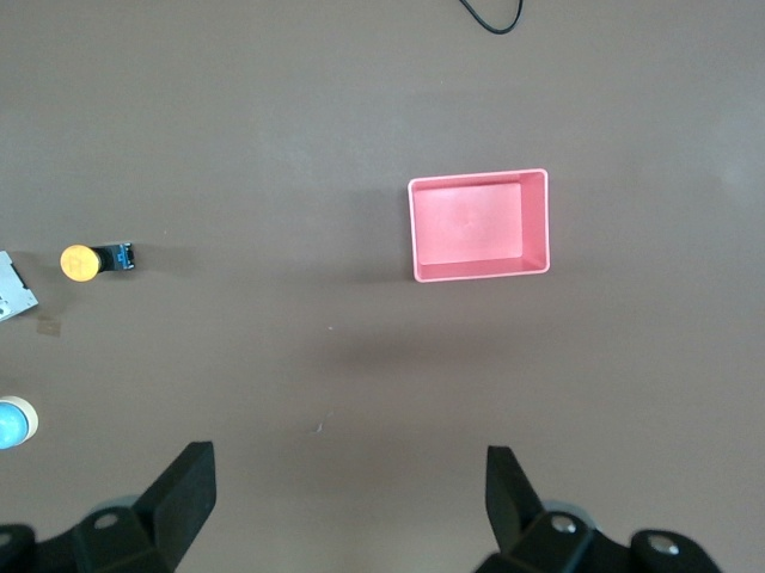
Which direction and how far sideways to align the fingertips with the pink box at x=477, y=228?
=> right 124mm
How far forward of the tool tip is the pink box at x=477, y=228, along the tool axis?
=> approximately 400mm
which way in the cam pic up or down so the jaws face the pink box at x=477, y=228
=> up
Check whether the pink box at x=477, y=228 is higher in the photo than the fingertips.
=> yes
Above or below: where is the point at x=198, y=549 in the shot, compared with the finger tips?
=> below
